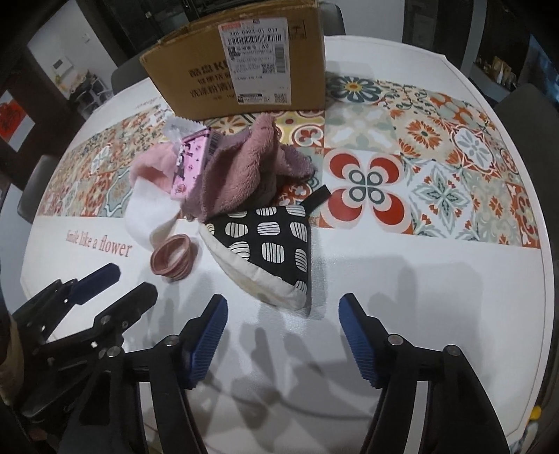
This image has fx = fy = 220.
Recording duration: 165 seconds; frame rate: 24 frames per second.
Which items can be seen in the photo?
Cardboard box, pile of fabric items, patterned runner, table, chairs, black robotic grippers
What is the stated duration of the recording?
The stated duration of the recording is 165 seconds.
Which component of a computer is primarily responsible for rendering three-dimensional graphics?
The graphics processing unit (GPU)
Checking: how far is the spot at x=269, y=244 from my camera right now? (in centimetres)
14.5
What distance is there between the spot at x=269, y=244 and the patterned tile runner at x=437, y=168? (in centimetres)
21.1
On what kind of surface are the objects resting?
The objects are resting on a white table partly covered by a runner with a patterned tile design.
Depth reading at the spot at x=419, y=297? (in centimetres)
15.5
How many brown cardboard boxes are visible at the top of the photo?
One
